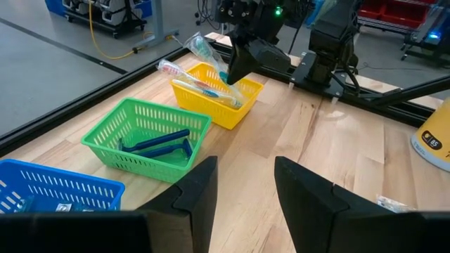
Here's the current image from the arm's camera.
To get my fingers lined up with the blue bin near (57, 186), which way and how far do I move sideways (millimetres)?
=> My estimate is 215 millimetres left.
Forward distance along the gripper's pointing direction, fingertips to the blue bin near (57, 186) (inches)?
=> Roughly 5 inches.
